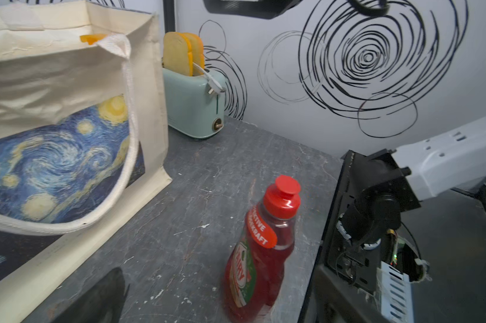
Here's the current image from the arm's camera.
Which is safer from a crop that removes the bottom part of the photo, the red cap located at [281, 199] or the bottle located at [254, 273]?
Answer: the red cap
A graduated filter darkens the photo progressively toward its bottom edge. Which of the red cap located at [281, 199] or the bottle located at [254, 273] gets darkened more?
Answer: the bottle
